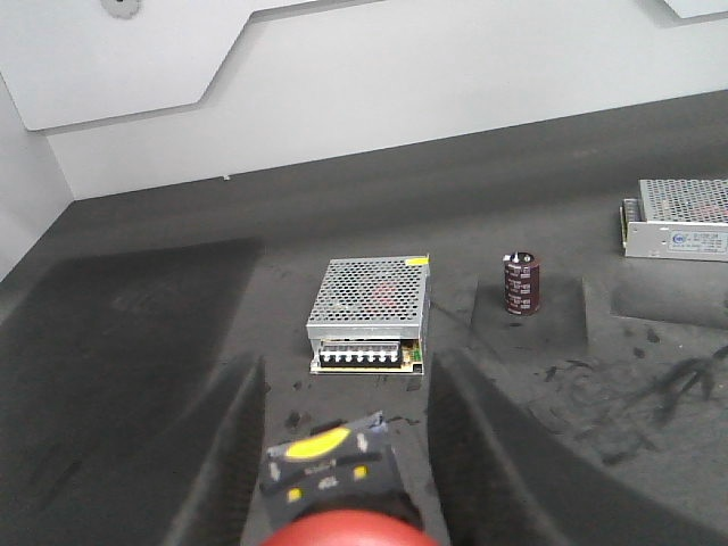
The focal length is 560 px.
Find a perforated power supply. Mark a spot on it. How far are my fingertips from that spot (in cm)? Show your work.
Where the fingertips would meet: at (350, 389), depth ≈ 12.0 cm
Perforated power supply: at (367, 319), depth ≈ 46.9 cm
Forward = object depth - fingertip depth = 46.9 - 12.0 = 34.9 cm
Right of the fingertips ≈ 1.5 cm
Down from the fingertips ≈ 2.9 cm
Distance = √(forward² + right² + down²) = √(34.9² + 1.5² + 2.9²) = 35.1 cm
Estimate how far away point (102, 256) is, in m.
0.74
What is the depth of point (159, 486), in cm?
7.0
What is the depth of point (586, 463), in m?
0.08
